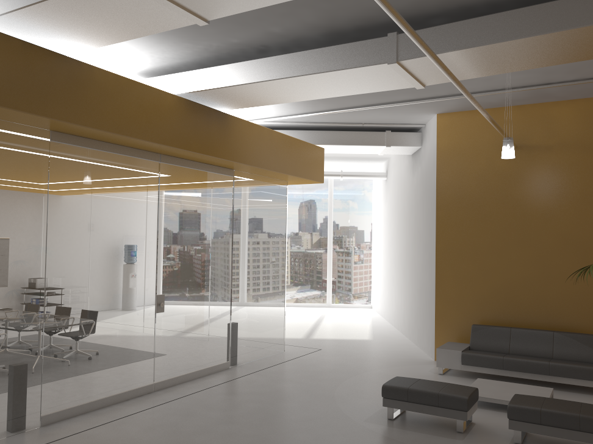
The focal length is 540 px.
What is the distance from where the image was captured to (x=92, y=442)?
18.0 ft

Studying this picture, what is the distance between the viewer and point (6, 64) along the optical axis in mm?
5092

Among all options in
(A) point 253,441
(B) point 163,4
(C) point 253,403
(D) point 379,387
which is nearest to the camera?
(B) point 163,4

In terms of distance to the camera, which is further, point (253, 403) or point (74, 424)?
point (253, 403)

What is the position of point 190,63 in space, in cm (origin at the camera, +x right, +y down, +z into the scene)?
(-145, -216, 740)

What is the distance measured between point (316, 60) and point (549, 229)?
516 cm

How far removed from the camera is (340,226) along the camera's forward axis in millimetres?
17941

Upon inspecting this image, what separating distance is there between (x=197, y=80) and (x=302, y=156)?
3.27 meters

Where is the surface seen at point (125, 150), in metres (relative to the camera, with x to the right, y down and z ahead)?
(-2.20, -0.92, 6.99)

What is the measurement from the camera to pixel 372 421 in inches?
248

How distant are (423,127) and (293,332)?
5.46 metres

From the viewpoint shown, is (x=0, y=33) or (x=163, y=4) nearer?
(x=163, y=4)

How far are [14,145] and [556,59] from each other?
5761 mm

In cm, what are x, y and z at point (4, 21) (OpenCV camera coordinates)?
(-274, -189, 509)

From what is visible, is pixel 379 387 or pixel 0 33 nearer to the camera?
pixel 0 33

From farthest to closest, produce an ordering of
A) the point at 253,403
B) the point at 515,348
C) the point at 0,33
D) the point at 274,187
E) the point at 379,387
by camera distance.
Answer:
1. the point at 274,187
2. the point at 515,348
3. the point at 379,387
4. the point at 253,403
5. the point at 0,33

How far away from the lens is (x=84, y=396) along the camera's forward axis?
6.42 m

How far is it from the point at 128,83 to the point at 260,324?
4958 millimetres

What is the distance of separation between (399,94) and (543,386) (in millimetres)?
4989

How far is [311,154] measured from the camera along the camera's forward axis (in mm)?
10314

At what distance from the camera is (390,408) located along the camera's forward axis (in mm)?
6381

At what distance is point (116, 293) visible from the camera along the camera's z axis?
6.85 meters

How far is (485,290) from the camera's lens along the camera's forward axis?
9.38m
